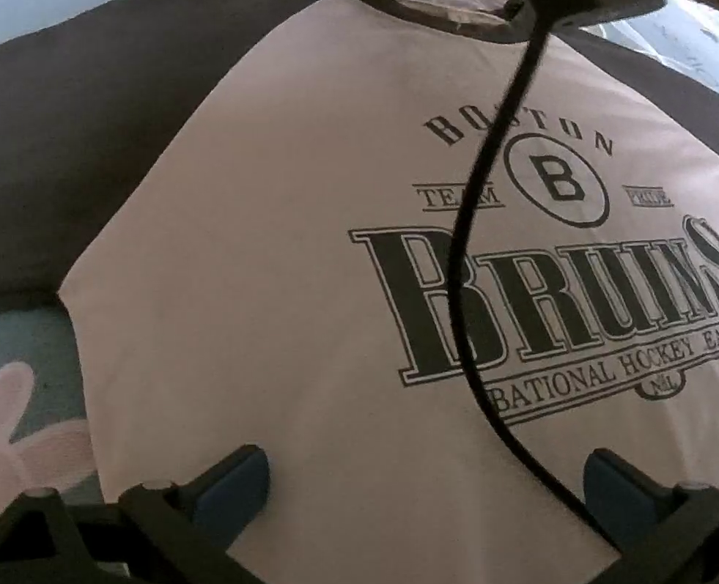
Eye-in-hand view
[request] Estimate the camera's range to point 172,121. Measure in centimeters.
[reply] 21.8 centimeters from the camera.
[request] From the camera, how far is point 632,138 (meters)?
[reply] The camera is 0.310 meters from point 632,138.
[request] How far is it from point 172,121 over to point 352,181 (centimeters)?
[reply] 8.3 centimeters
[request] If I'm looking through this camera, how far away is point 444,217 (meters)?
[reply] Looks like 0.223 meters.
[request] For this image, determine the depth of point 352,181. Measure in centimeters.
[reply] Its depth is about 22.2 centimeters.
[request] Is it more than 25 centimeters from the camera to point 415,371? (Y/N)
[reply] N
